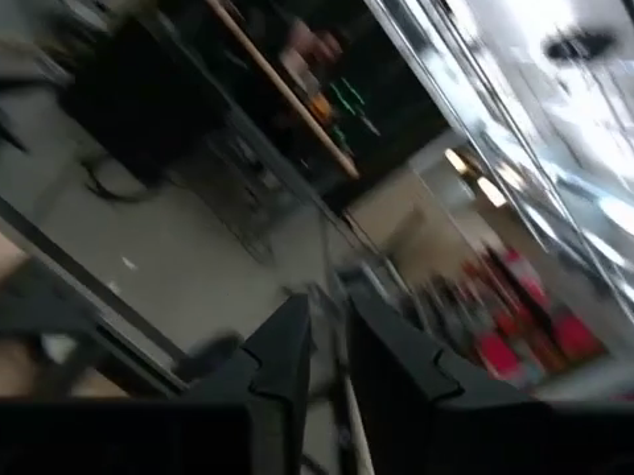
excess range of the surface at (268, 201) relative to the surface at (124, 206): 4 ft
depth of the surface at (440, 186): 14 ft
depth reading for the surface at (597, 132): 11 ft
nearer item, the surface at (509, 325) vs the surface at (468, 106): the surface at (509, 325)
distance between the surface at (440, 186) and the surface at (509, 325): 5 ft
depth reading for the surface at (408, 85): 12 ft
